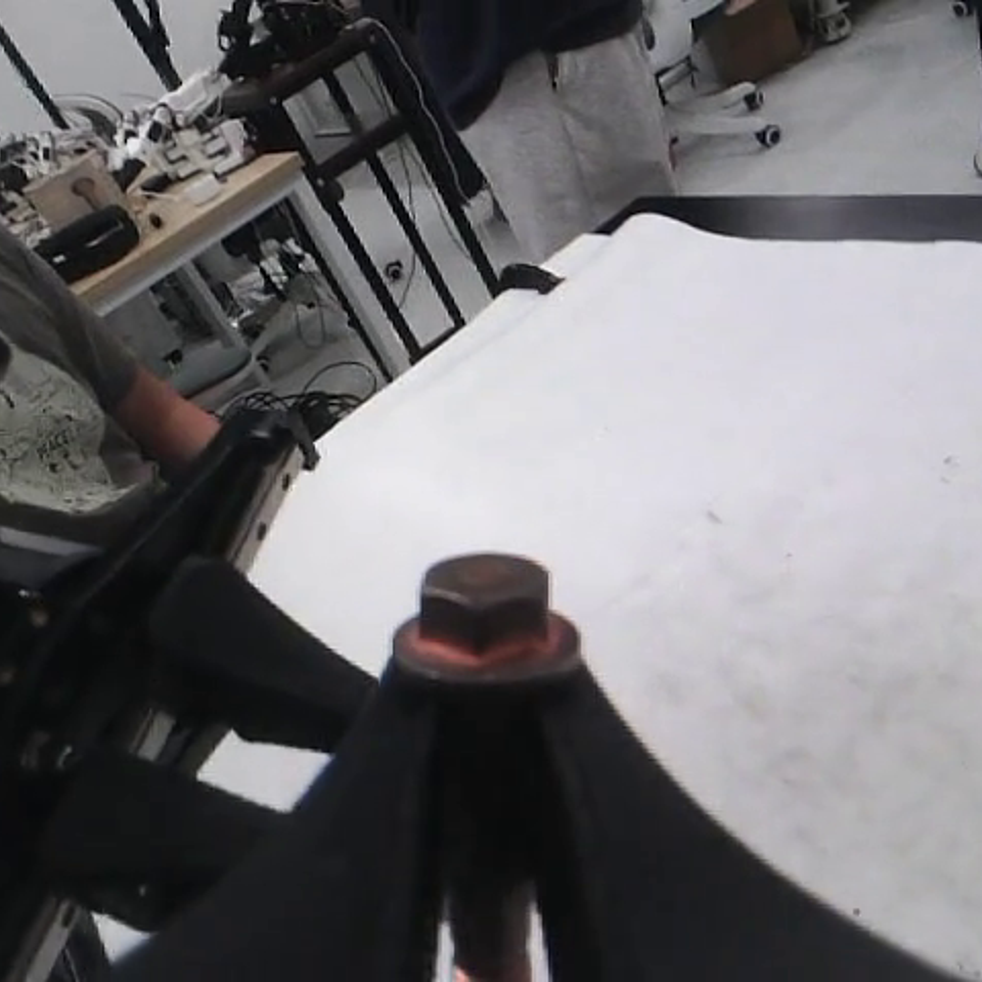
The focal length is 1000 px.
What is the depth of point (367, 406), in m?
0.797
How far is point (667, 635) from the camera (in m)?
0.456
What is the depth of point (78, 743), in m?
0.203
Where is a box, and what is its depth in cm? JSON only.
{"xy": [751, 41], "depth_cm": 319.2}
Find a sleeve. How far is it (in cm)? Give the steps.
Position in the image: (105, 367)
Endpoints: (0, 224), (127, 394)
Size in pixels = sqrt((127 - 0)^2 + (394 - 224)^2) = 212 px
Actual size ≈ 22.8 cm
Depth = focal length * actual size / size in pixels = 1000 * 22.8 / 212 = 107.5 cm
